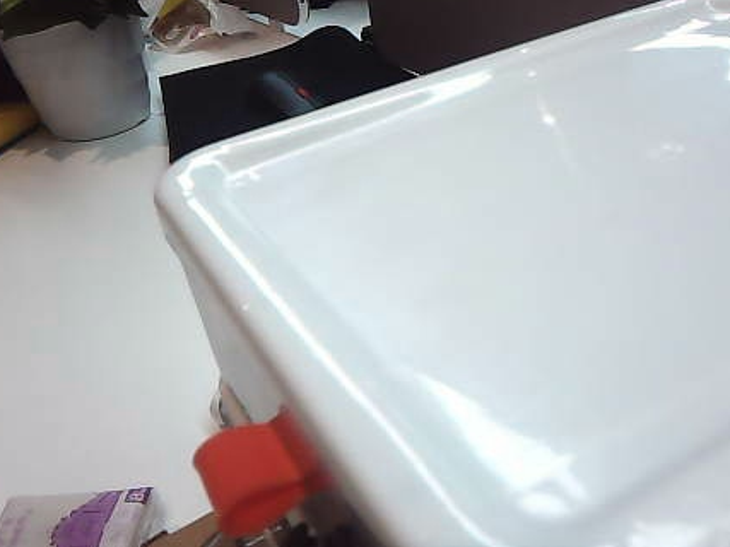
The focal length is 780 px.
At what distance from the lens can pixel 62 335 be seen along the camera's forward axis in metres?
0.57

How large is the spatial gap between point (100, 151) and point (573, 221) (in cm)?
81.6

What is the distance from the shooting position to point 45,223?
73.2 cm

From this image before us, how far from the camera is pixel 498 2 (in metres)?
0.71

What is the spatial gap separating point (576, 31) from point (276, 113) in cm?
63.7

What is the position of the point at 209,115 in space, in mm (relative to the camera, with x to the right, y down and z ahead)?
(-167, -170, 841)

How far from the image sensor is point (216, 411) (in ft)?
1.53

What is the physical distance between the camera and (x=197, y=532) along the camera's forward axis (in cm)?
28.0

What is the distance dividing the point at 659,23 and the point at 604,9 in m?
0.45

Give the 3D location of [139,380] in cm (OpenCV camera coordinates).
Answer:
(-14.6, 6.9, 51.2)

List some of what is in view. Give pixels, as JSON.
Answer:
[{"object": "drawer", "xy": [592, 293]}]

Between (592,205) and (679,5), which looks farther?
(679,5)

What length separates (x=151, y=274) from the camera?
62.4 cm

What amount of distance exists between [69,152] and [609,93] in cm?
80.9

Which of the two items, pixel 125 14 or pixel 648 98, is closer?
pixel 648 98

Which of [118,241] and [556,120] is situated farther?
[118,241]

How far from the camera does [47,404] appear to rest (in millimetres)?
506

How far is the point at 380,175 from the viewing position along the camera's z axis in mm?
145
